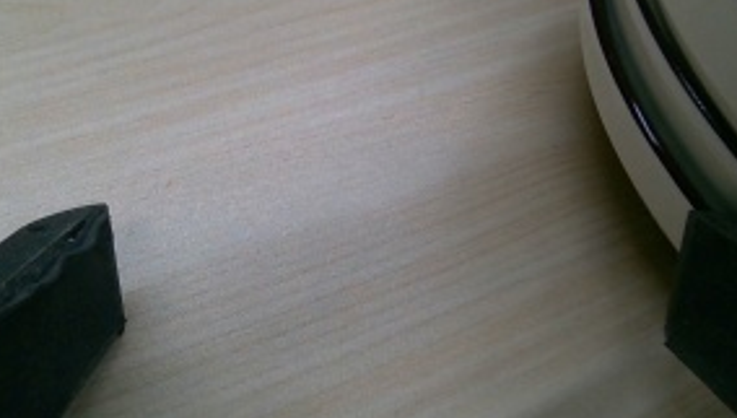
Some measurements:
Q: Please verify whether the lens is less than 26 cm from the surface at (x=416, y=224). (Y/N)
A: Y
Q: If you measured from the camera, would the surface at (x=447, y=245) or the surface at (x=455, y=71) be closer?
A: The surface at (x=447, y=245)
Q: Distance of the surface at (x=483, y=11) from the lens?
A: 15.6 cm
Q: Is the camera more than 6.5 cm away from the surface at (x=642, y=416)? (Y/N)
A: Y
